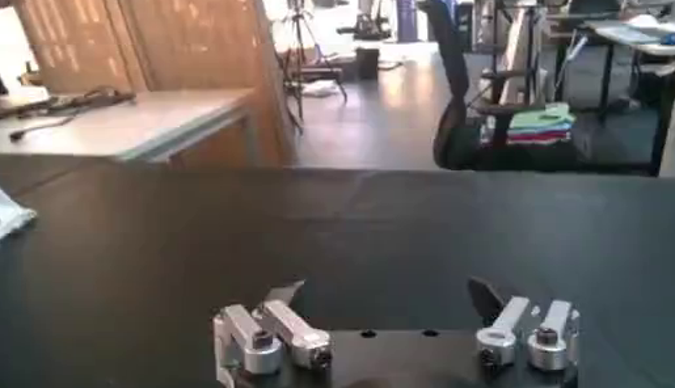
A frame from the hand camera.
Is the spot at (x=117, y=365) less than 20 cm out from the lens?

no

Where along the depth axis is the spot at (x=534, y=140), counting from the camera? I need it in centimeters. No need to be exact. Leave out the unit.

148

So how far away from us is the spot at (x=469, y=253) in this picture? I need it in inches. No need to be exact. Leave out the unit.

17

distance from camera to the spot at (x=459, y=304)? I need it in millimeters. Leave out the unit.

377

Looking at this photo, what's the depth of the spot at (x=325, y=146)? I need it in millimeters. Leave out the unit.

3297

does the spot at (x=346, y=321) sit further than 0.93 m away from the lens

no

